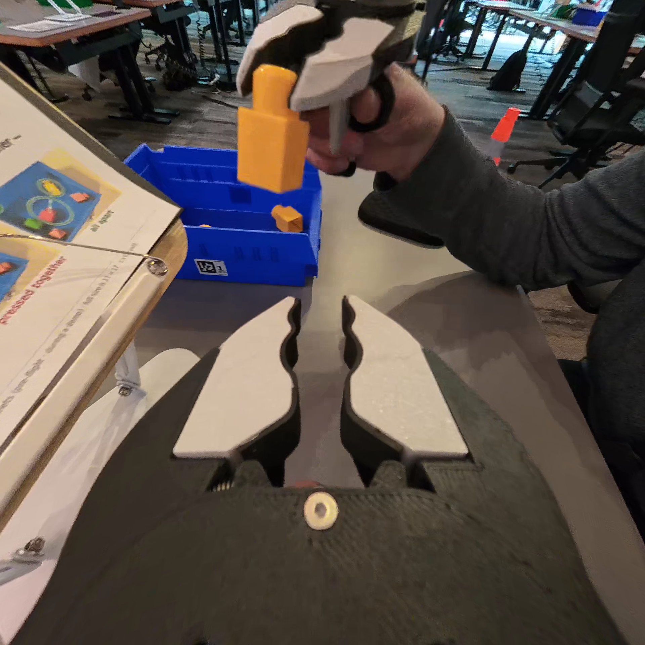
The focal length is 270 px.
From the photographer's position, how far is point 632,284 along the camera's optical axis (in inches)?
12.04

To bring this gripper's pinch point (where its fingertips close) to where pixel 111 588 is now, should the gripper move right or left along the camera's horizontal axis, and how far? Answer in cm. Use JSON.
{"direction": "left", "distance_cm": 3.1}

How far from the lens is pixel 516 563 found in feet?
0.141

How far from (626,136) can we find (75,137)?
3.009m

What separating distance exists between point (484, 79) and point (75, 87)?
5.554m

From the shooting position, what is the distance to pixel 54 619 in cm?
4.1

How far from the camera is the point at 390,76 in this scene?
0.209 m

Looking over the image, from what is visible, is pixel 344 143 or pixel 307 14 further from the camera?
pixel 344 143

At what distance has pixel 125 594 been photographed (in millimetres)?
40

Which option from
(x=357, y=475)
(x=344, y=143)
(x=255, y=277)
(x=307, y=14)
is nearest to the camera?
(x=307, y=14)

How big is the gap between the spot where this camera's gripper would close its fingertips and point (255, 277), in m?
0.275

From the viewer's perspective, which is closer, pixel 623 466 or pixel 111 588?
pixel 111 588

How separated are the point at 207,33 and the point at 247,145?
606.2 centimetres

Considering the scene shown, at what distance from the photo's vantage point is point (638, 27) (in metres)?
1.475

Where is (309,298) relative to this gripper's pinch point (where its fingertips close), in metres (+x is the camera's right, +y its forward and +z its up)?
(-0.019, 0.256, 0.024)

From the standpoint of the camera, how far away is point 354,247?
0.475 metres

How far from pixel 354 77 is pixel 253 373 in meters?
0.171

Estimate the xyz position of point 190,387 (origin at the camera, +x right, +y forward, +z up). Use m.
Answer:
(-0.038, 0.078, -0.019)

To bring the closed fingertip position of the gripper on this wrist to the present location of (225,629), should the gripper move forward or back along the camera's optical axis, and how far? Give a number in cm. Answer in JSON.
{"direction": "back", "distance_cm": 10.6}

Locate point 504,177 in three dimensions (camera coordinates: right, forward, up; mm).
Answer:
(222, 330, 177)

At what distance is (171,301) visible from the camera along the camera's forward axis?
0.379 metres

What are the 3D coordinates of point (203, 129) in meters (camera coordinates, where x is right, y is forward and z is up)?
(-1.098, 2.494, 1.782)

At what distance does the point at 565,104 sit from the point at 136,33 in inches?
124.96

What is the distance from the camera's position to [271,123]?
0.147 m

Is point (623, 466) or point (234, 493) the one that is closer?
point (234, 493)

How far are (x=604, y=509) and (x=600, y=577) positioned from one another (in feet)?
0.195

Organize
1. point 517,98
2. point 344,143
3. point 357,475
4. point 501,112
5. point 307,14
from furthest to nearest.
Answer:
point 517,98
point 501,112
point 357,475
point 344,143
point 307,14
